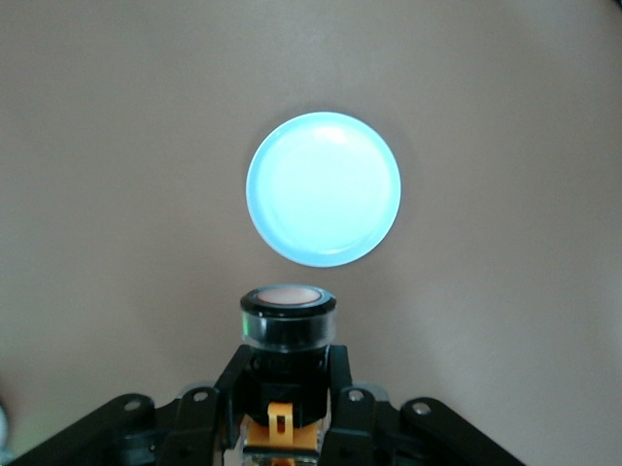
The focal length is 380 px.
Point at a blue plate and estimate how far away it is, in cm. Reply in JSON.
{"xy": [323, 188], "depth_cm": 46.8}
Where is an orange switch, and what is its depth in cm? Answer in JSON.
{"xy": [281, 438], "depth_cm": 13.2}
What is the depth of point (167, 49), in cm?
44.9
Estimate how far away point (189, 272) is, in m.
0.501
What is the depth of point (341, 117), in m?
0.443
